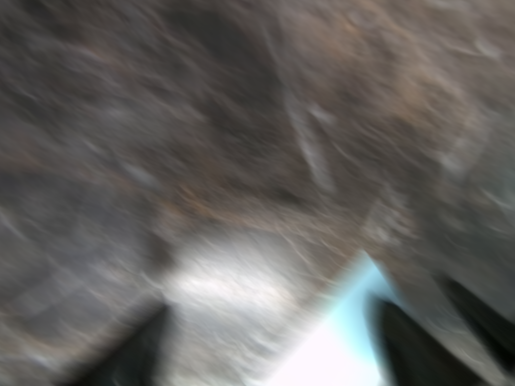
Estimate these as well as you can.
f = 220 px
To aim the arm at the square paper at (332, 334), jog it 42 mm right and 72 mm down.
